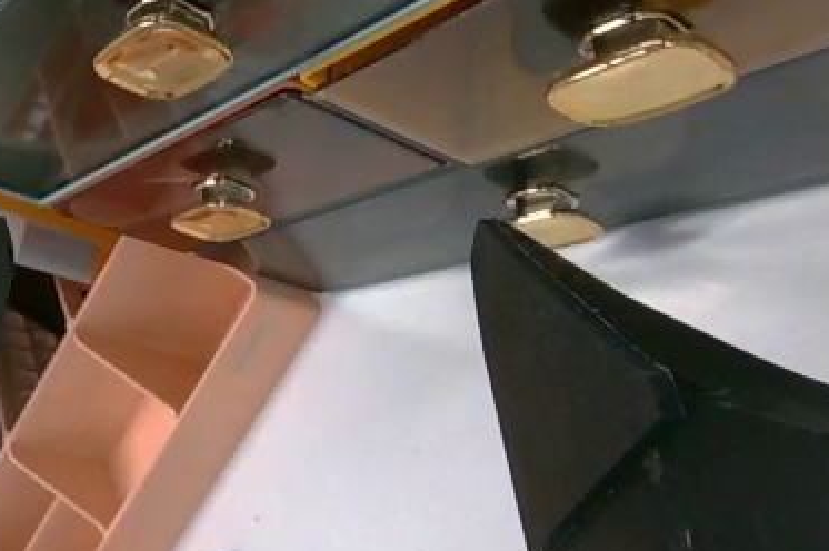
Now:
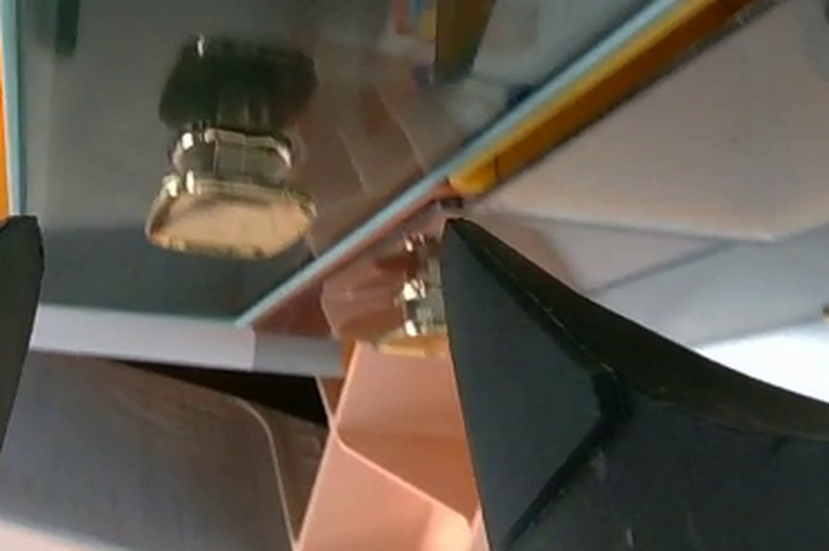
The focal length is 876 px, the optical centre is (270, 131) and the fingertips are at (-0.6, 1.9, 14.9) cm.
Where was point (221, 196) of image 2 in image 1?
[171, 38]
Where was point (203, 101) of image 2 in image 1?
out of view
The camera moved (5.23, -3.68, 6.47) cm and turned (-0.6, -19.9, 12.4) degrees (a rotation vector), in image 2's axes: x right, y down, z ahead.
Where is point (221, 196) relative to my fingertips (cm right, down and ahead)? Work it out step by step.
Match in image 1: (171, 38)
Lens distortion: small
With the camera's turn undone = (171, 38) rotated by (0.6, 19.9, -12.4) degrees = (458, 17)
Parallax in x = 458 - 221 = 237 px
Pixels from centre = 458 - 270 = 188 px
Depth = (focal length × move right - pixels from centre × move ahead) / parallax = (876 × 5.23 - 188 × 6.47) / 237 = (4581.48 - 1216.36) / 237 = 3365.12 / 237 = 14.2 cm
Right of the camera = (x - centre x) × depth / focal length = (221 - 270) × 14.2 / 876 = -0.8 cm
Down from the camera = (y - centre y) × depth / focal length = (196 - 131) × 14.2 / 876 = 1.1 cm
From the fingertips = (right, down, depth) - fingertips = (-0.8, 1.1, 14.2) - (-0.6, 1.9, 14.9) = (-0.2, -0.8, -0.7) cm
Between the fingers? maybe
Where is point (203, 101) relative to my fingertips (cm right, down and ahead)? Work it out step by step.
Match in image 1: out of view, so can't triangulate
Estimated depth ≈ 13.7 cm
Right of the camera = (x - centre x) × depth / focal length = (203 - 270) × 13.7 / 876 = -1.0 cm
Down from the camera = (y - centre y) × depth / focal length = (101 - 131) × 13.7 / 876 = -0.5 cm
From the fingertips = (right, down, depth) - fingertips = (-1.0, -0.5, 13.7) - (-0.6, 1.9, 14.9) = (-0.4, -2.4, -1.2) cm
Between the fingers? no
